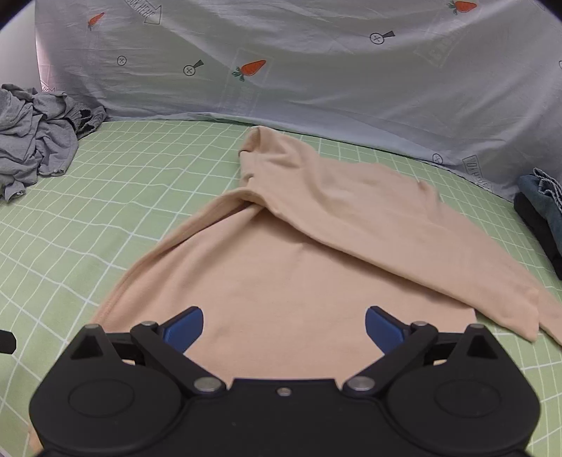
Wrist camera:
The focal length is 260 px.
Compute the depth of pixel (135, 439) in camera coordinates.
Close to 0.033 meters.

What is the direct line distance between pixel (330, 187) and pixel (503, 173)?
Roughly 0.506 meters.

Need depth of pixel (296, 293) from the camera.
Estimated at 0.224 meters.

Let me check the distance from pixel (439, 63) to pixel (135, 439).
Around 0.632 meters, point to point.

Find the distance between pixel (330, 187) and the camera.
The depth is 0.320 meters.

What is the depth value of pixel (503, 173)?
Its depth is about 0.462 meters.

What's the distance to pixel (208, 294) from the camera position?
It's about 0.210 meters away.

